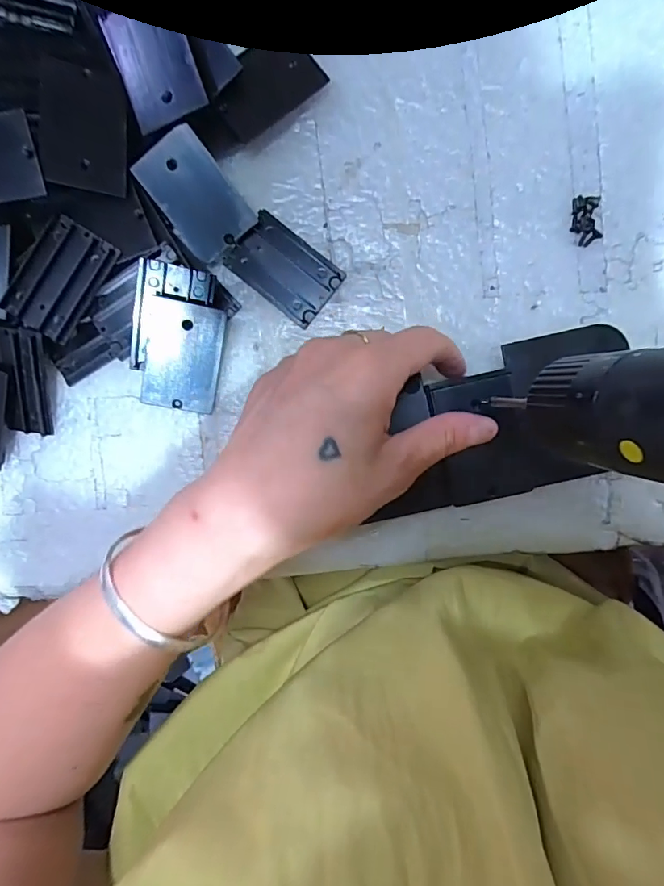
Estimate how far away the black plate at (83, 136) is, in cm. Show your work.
Opposite edges: (81, 67), (80, 190)
Actual size ≈ 5.7 cm
Size in pixels = √((81 - 80)² + (190 - 67)²) = 123 px
Focal length ≈ 480 px
Depth = focal length × actual size / size in pixels = 480 × 5.7 / 123 = 22.2 cm
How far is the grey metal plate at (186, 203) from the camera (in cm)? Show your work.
Opposite edges: (154, 145), (231, 245)
Actual size ≈ 6.3 cm
Size in pixels = √((231 - 154)² + (245 - 145)²) = 126 px
Depth = focal length × actual size / size in pixels = 480 × 6.3 / 126 = 24.0 cm
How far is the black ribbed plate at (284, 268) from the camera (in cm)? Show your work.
Opposite edges: (239, 237), (325, 306)
Actual size ≈ 5.7 cm
Size in pixels = √((325 - 239)² + (306 - 237)²) = 110 px
Depth = focal length × actual size / size in pixels = 480 × 5.7 / 110 = 24.9 cm
